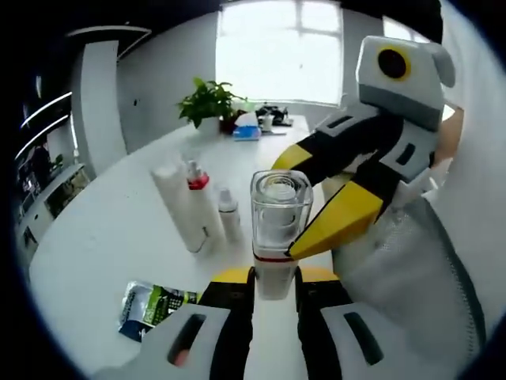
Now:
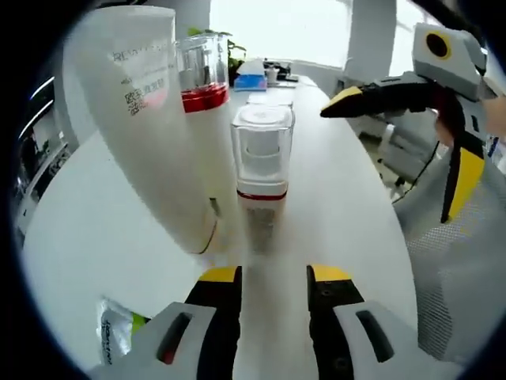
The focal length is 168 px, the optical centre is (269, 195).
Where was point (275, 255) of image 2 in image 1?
[236, 256]
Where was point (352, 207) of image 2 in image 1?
hidden
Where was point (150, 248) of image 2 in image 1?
[170, 250]
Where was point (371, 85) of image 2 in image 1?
moved
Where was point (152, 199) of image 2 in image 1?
[180, 221]
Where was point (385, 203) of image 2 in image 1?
hidden
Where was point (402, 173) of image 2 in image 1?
hidden
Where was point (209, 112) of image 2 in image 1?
[201, 188]
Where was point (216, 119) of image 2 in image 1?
[204, 191]
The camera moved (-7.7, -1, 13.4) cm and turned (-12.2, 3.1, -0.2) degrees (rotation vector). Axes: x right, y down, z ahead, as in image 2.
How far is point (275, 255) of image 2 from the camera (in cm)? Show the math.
In image 1: (236, 256)
Lens distortion: small
Without the rotation = (236, 256) rotated by (12.2, -3.1, 0.2) degrees = (228, 218)
Shift in x = 228 - 275 = -47 px
Pixels from centre = 228 - 269 = -41 px
Depth = (focal length · move right - pixels from centre · move ahead) / shift = (168 · (-7.7) - (-41) · 13.4) / (-47) = (-1293.6 - (-549.4)) / (-47) = -744.2 / (-47) = 15.8 cm
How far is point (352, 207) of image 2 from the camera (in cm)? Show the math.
In image 1: hidden, so can't triangulate
Estimated depth ≈ 19.2 cm
